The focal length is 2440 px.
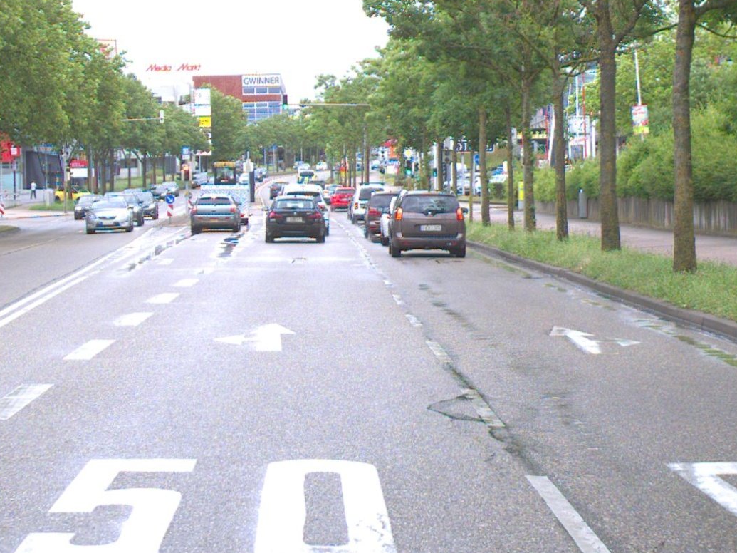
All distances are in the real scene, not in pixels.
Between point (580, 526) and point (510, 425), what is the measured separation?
15.6 ft

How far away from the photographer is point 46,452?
1405 cm

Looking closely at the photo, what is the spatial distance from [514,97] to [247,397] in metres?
53.8

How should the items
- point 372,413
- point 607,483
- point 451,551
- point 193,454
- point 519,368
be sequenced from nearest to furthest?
1. point 451,551
2. point 607,483
3. point 193,454
4. point 372,413
5. point 519,368

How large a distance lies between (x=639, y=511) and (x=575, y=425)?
4.18m

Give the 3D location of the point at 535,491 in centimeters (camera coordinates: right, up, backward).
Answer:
(84, -107, -1228)

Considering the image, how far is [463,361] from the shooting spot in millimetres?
21699

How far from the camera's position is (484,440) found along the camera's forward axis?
49.1 ft

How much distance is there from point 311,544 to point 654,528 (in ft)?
5.49

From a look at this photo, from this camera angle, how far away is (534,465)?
1357 cm

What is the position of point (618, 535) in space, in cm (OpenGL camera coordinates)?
(112, -115, -1092)

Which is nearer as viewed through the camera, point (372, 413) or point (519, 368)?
point (372, 413)

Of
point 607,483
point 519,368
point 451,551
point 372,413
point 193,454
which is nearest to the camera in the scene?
point 451,551

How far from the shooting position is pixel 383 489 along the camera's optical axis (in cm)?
1248

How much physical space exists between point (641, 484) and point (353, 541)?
8.81ft

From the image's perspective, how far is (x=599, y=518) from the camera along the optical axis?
11.5 meters

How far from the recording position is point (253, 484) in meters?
12.5

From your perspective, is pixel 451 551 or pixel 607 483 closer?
pixel 451 551

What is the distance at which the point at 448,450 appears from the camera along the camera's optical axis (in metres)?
14.3

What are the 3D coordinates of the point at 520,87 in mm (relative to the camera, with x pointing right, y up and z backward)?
(4213, 5223, -67903)

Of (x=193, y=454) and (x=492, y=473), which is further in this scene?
(x=193, y=454)

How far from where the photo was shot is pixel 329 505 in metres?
11.8

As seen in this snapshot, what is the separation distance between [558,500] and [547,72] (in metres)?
49.6
